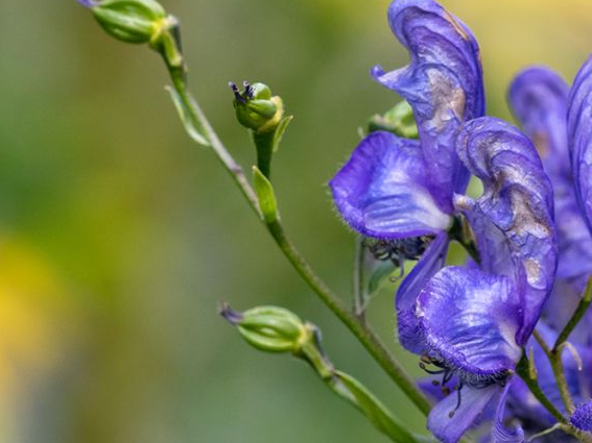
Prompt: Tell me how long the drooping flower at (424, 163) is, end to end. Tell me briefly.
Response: Roughly 4.1 centimetres.

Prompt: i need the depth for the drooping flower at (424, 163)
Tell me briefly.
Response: Estimated at 26.8 centimetres.

